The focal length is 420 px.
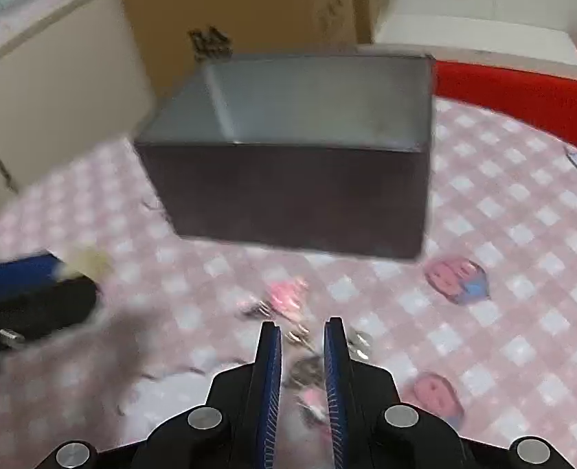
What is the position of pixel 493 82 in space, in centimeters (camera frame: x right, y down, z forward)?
(56.5, -42.1, 102.6)

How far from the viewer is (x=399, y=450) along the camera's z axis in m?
0.072

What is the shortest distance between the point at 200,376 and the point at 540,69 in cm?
121.1

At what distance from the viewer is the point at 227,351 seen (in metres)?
0.189

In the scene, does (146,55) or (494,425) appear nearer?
(494,425)

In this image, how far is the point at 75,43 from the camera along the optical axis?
2.518ft

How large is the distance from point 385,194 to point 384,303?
51mm

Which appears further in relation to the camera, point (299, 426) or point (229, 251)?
point (229, 251)

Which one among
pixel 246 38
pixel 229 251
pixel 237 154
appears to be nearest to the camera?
pixel 237 154

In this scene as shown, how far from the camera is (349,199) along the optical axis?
0.606 feet

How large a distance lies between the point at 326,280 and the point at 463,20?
4.442 feet

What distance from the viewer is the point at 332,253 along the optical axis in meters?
0.216

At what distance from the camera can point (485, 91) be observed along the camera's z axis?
41.62 inches

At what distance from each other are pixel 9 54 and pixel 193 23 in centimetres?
39.4

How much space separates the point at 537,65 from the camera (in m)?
0.974

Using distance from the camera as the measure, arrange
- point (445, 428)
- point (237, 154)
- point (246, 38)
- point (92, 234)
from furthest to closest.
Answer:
point (246, 38) → point (92, 234) → point (237, 154) → point (445, 428)

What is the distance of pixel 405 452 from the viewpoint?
70mm

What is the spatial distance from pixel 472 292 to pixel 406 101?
0.119 meters

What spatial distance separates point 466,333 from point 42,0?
1.042 meters

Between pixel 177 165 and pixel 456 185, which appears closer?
pixel 177 165

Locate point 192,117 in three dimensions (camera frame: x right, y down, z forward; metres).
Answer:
(-0.059, -0.072, 0.250)

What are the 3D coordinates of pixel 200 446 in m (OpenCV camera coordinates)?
(-0.017, 0.039, 0.071)

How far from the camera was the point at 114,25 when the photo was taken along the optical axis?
2.803ft
